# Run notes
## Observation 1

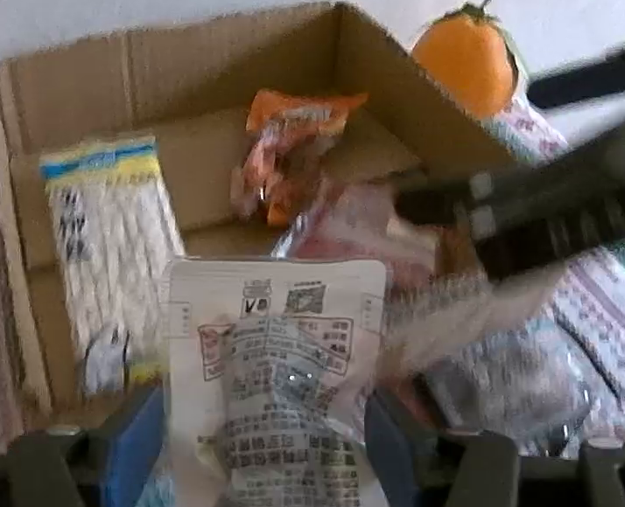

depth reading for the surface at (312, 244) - 32.7 cm
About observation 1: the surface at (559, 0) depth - 55.6 cm
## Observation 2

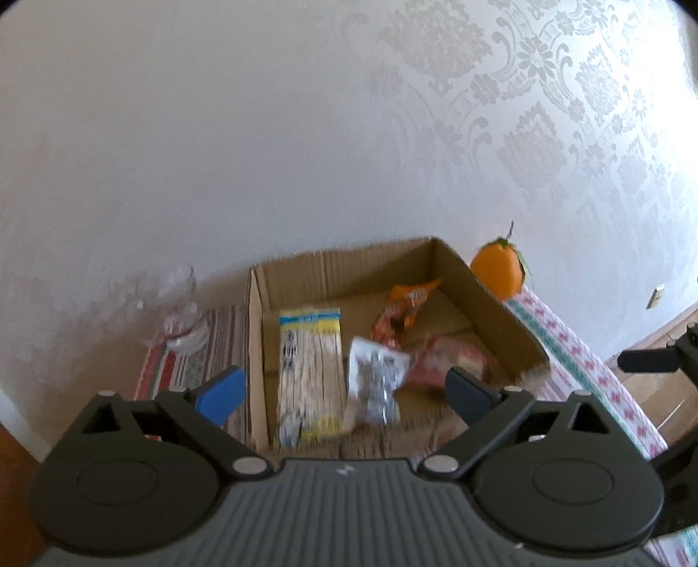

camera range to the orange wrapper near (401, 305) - 36.6 cm
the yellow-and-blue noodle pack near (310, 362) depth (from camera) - 31.5 cm
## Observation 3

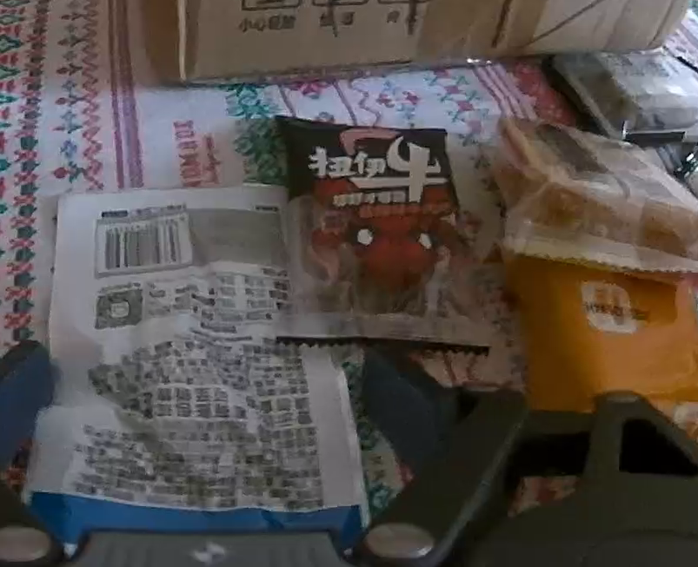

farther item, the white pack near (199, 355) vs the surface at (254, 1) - the surface at (254, 1)
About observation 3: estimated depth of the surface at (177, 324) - 16.8 cm
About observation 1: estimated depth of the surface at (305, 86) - 46.7 cm
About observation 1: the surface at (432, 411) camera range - 29.5 cm
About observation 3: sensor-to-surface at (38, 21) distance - 23.2 cm
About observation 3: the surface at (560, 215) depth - 15.2 cm
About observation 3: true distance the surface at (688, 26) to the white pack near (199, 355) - 34.3 cm
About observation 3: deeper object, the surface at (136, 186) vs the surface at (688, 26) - the surface at (688, 26)
